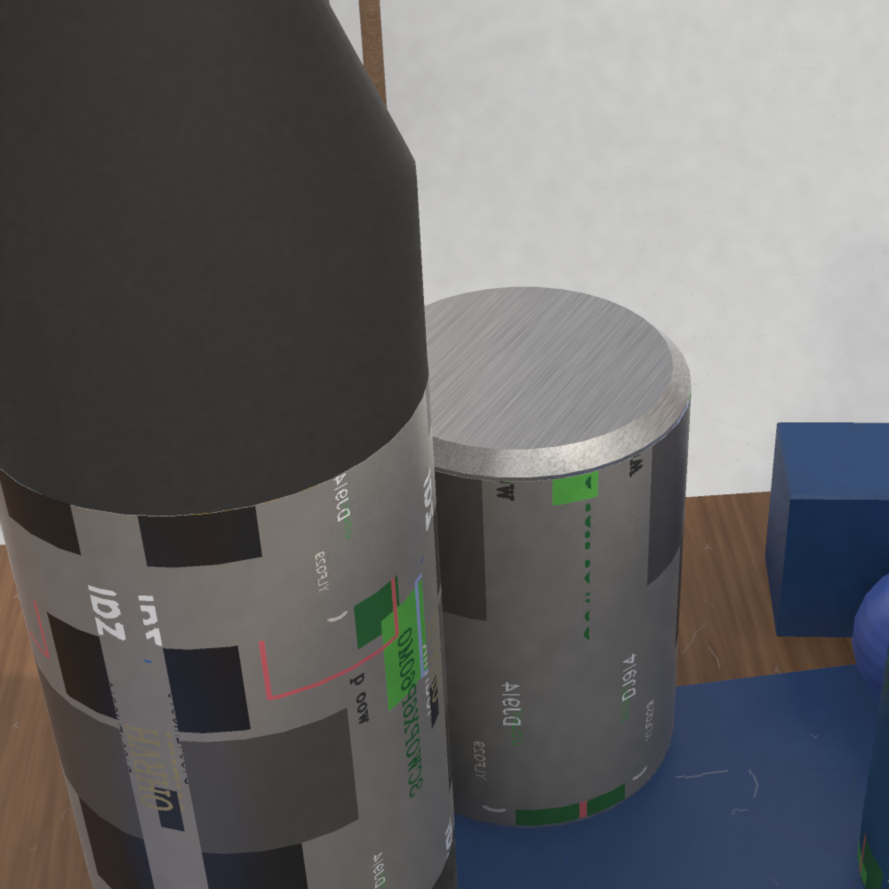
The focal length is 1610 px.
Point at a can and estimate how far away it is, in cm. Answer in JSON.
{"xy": [556, 548], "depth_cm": 33.1}
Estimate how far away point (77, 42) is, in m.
0.215
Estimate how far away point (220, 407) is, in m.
0.232
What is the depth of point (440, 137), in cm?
225.2
